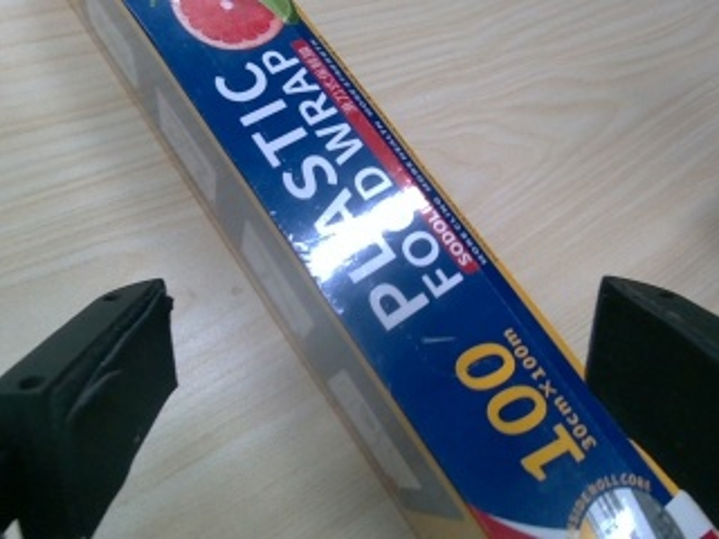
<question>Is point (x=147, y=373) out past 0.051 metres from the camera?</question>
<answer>yep</answer>
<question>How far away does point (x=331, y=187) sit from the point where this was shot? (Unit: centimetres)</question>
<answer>12.8 centimetres</answer>
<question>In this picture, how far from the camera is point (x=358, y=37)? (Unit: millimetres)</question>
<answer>231 millimetres</answer>
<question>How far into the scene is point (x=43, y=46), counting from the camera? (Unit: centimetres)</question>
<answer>18.0 centimetres</answer>
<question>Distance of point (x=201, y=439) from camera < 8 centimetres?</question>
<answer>nope</answer>
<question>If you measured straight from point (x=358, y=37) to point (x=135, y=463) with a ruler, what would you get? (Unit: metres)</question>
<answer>0.202 metres</answer>
